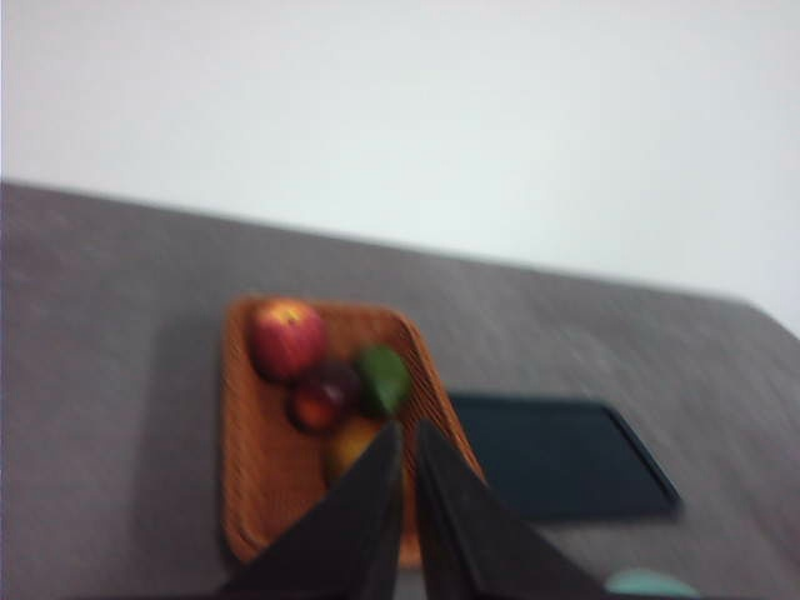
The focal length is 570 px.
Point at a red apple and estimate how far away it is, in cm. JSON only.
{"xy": [288, 330], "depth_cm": 51.4}
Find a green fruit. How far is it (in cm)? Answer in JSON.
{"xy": [381, 369], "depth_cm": 52.8}
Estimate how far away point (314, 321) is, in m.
0.532
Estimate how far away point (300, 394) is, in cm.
49.0
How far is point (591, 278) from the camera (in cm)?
104.7
